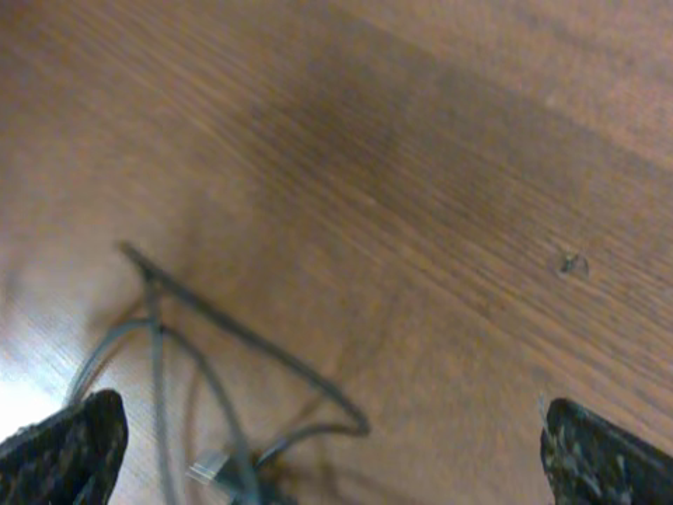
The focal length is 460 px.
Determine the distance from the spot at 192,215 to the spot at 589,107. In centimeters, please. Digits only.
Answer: 20.7
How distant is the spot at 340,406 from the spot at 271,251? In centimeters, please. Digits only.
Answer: 8.2
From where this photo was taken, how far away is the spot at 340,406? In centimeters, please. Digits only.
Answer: 20.5
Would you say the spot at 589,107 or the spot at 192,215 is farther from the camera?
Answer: spot at 192,215
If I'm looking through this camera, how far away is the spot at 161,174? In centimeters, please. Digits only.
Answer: 25.9
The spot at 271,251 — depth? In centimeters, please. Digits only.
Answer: 23.2
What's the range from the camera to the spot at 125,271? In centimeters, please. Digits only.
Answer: 24.7
